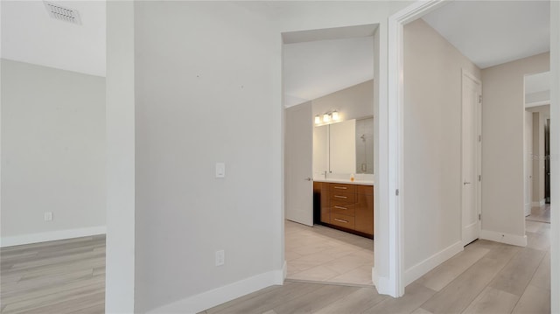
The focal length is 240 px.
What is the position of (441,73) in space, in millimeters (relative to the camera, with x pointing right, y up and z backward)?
(1868, 972, -2799)

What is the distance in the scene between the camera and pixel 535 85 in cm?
441

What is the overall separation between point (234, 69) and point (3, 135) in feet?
12.3

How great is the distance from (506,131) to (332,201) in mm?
2681

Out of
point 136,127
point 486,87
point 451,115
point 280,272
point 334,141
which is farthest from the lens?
point 334,141

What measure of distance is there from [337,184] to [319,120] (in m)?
1.70

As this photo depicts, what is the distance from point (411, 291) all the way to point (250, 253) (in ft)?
4.69

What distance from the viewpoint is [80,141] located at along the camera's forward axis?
386 centimetres

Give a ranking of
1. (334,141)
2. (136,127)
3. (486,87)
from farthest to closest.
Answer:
1. (334,141)
2. (486,87)
3. (136,127)

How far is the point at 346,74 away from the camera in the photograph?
12.8 feet

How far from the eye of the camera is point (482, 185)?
3641mm

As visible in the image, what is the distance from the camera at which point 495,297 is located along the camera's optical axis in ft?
6.57

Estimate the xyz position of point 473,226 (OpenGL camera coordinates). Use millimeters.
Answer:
(2809, -1002, -3506)

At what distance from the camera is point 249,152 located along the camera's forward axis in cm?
213

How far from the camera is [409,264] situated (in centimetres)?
226

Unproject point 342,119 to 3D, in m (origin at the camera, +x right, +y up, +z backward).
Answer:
(1.21, 0.73, -4.70)

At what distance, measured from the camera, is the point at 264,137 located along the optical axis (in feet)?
7.29

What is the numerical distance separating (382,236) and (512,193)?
268cm

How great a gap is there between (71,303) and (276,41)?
2821 mm

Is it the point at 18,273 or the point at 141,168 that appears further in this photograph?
the point at 18,273

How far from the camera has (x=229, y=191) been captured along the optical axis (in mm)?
2008

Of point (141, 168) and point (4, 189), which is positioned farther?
point (4, 189)

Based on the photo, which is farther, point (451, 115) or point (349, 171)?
point (349, 171)
